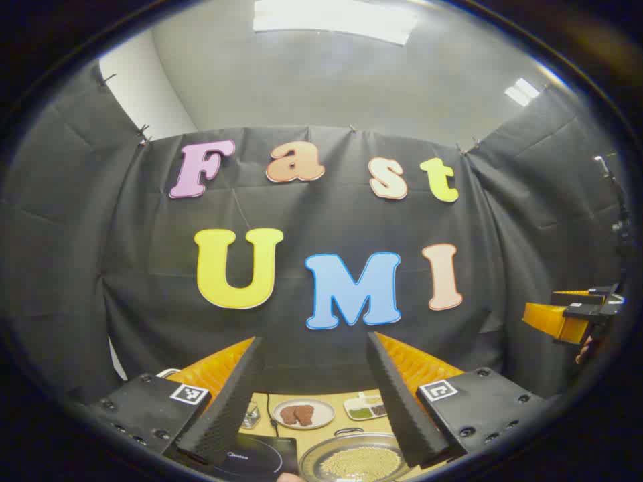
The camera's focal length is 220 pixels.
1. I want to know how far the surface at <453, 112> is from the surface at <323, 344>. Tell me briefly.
Somewhere around 291.5 cm.
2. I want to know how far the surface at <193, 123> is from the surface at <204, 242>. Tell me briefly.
Somewhere around 263.2 cm.
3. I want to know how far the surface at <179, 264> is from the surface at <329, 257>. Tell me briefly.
Somewhere around 59.2 cm.
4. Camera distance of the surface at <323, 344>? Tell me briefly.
About 71.8 cm from the camera.
